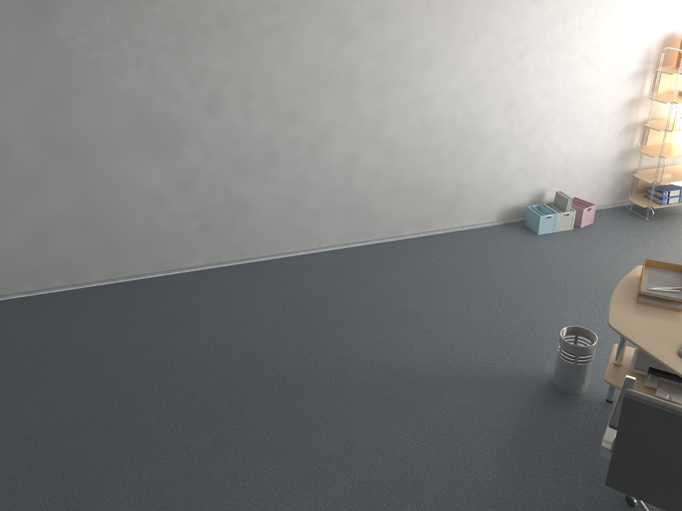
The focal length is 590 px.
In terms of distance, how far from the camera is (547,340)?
4092 mm

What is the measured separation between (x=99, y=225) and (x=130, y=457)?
2194 mm

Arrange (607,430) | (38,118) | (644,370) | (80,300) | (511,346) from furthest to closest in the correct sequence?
(80,300), (38,118), (511,346), (644,370), (607,430)

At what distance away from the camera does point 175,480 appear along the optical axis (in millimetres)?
3144

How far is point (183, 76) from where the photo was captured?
4.46 metres

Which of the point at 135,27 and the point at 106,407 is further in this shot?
the point at 135,27

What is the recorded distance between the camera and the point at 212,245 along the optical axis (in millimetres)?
5134

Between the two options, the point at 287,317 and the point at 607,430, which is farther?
the point at 287,317

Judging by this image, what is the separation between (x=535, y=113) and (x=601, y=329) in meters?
2.14

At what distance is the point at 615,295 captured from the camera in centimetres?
322

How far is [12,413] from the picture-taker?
365 cm

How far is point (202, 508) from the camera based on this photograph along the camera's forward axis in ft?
9.78

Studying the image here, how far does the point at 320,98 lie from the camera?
4.79 meters

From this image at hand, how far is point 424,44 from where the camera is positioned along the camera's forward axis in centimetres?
480

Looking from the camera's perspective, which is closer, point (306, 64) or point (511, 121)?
point (306, 64)

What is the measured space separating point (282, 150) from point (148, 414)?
2368 millimetres

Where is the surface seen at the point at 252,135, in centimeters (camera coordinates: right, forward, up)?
(-72, 479, 97)

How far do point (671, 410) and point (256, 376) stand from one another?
252 centimetres

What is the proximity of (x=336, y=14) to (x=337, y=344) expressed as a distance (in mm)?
2505

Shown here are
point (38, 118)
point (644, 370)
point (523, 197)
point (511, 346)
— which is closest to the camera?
point (644, 370)

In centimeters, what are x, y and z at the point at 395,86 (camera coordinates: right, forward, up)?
(45, 490, 140)

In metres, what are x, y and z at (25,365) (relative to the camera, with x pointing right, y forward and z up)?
(-2.18, 4.07, -0.76)

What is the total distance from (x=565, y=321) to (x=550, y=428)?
114cm
